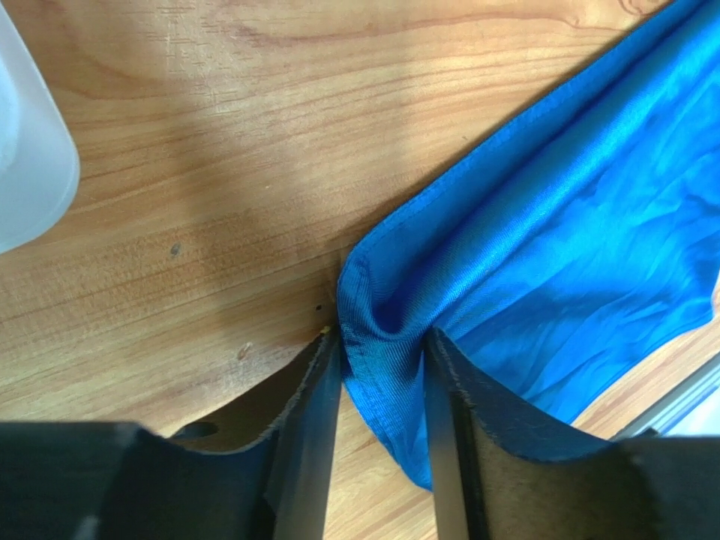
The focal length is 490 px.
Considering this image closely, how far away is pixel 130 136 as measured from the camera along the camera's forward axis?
94mm

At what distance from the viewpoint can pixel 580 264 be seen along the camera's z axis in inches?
7.81

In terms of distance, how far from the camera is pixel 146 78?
91 mm

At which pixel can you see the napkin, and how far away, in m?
[574, 225], 0.181 m

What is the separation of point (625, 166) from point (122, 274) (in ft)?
0.584

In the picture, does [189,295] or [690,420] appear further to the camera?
[690,420]

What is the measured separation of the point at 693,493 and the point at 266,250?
0.349ft

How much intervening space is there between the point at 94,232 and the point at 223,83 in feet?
0.129

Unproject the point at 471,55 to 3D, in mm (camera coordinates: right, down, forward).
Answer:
(30, -57, 128)

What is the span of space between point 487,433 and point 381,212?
3.19 inches

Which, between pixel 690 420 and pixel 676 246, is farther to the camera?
pixel 690 420

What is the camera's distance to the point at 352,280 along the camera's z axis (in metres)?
0.141

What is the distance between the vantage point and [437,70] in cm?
12.5

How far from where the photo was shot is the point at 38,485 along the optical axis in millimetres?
31

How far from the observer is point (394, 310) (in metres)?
0.150

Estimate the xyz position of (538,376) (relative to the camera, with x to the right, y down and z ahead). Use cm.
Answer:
(8.5, 5.1, 22.7)

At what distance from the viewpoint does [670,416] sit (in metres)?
0.533

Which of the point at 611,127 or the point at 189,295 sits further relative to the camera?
the point at 611,127
